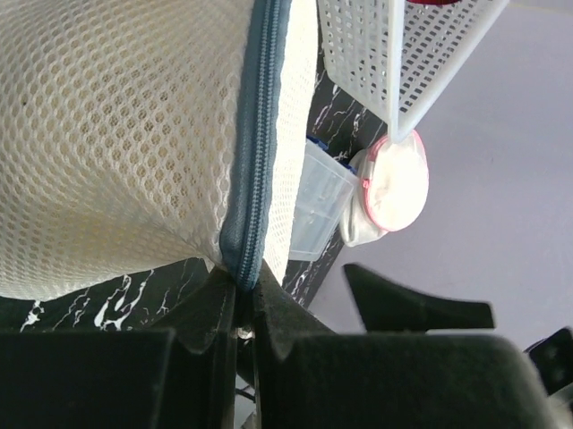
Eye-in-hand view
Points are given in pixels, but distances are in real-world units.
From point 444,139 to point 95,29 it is 79.2 centimetres.
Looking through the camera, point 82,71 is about 11.4 centimetres away.
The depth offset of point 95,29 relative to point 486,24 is -35.8 centimetres.
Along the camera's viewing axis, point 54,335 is 3.2 centimetres out.
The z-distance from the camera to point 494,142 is 77.1 centimetres.
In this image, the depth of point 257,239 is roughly 10.6 centimetres.
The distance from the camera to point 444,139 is 80.9 centimetres.
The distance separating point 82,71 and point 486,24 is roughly 50.0 centimetres.
